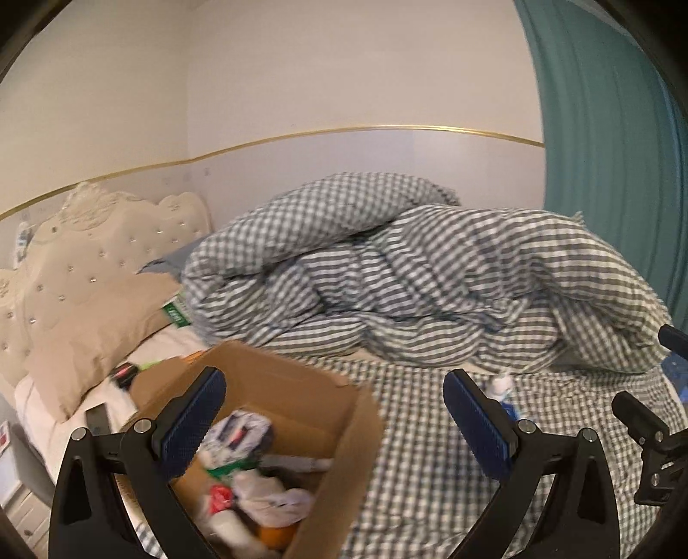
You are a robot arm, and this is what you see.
Input: Which has more distance from the camera: the spot at (489,379) or the spot at (372,503)?
Output: The spot at (489,379)
Input: How far away from the viewer does the spot at (529,176) sit? A rough figure will do.
Output: 0.97 m
Input: Taking the spot at (155,486) as the closer one, how much farther is the spot at (393,252)? A rough figure will do.
Output: 0.47 m
Input: Judging from the image, how far is the spot at (393,252) from the spot at (307,209)? A rough figure will do.
Output: 0.19 m
Input: i need the depth for the spot at (307,209)
A rough figure will do.
Output: 0.47 m
